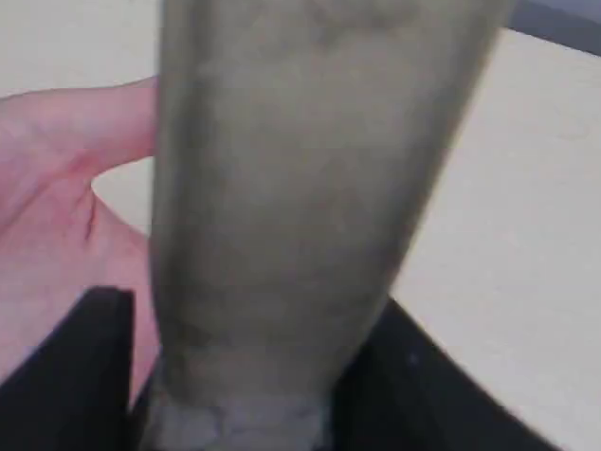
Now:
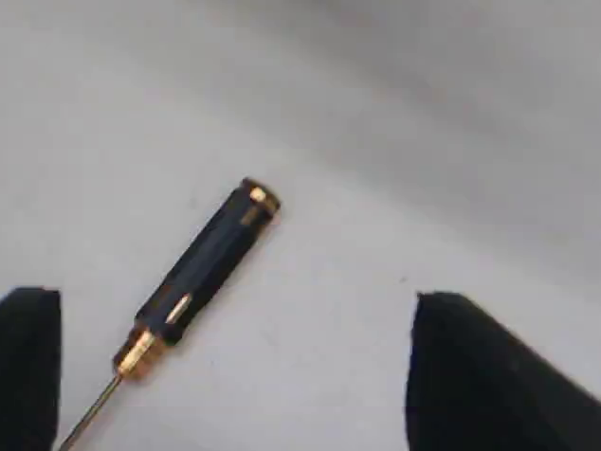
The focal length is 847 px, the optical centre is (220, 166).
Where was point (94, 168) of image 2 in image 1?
out of view
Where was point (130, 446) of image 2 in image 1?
out of view
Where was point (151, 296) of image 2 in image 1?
out of view
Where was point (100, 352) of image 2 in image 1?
out of view
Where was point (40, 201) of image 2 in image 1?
out of view
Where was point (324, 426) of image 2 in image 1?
out of view
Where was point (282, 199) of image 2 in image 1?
out of view
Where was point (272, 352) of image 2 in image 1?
out of view
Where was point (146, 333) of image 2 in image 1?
out of view
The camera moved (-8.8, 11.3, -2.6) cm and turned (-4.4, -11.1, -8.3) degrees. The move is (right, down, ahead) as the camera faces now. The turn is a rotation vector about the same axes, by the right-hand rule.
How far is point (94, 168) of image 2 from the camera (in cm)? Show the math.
Match in image 1: out of view, so can't triangulate
Depth by eye ≈ 34.9 cm
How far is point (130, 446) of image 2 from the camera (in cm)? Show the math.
Match in image 1: out of view, so can't triangulate
Depth by eye ≈ 30.6 cm
